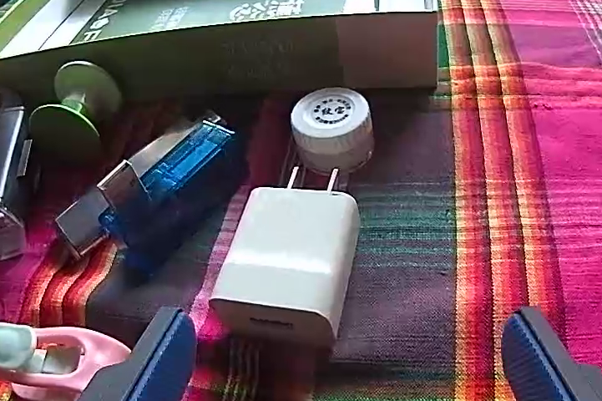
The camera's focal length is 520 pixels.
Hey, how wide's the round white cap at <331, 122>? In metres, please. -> 0.025 m
